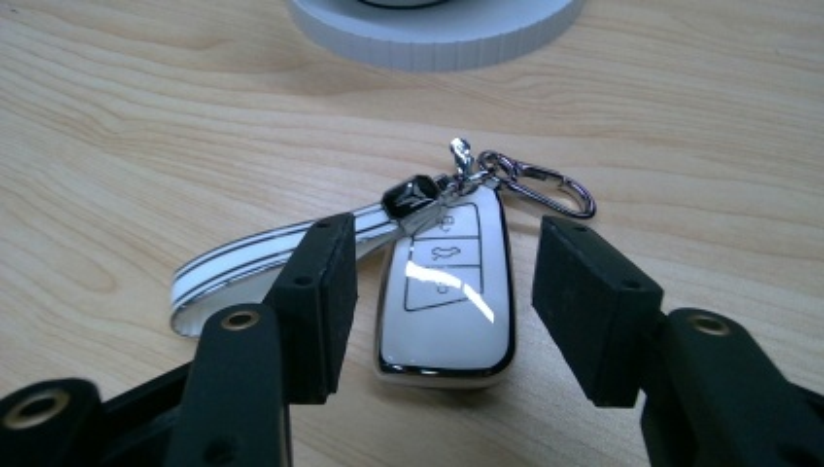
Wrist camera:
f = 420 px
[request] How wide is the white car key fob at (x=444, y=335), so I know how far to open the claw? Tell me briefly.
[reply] 3.6 cm
